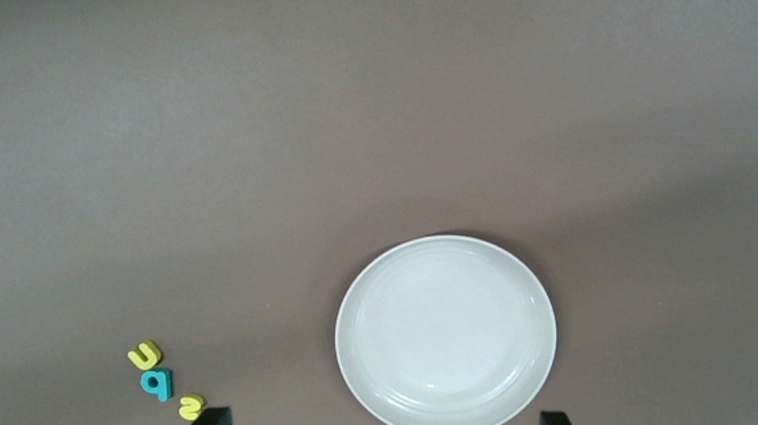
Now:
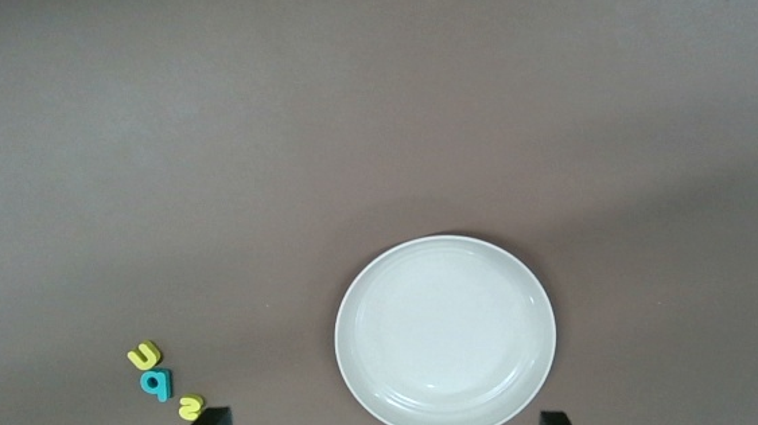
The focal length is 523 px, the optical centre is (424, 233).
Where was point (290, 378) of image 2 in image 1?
[290, 378]
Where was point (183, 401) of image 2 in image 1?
[184, 401]
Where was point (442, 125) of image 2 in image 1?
[443, 125]
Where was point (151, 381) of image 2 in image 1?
[151, 381]
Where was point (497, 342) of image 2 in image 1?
[498, 342]
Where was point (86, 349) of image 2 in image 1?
[87, 348]
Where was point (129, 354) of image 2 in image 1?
[130, 354]
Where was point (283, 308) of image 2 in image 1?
[283, 308]
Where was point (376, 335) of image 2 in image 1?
[376, 335]
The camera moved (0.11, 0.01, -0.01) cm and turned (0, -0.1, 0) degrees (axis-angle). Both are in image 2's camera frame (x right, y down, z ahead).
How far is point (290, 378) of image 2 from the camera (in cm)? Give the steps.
Match in image 1: (290, 378)
Lens distortion: small
Corrected for the turn = (290, 378) rotated by (0, 0.1, 0) degrees = (291, 378)
Parallax in x = 291 - 290 = 1 px, too small to triangulate
Depth ~ 50.2 cm
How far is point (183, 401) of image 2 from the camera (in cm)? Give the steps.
Match in image 1: (184, 401)
Lens distortion: small
Corrected for the turn = (184, 401) rotated by (0, 0.1, 0) degrees = (185, 401)
Parallax in x = 185 - 183 = 2 px, too small to triangulate
Depth ~ 50.1 cm
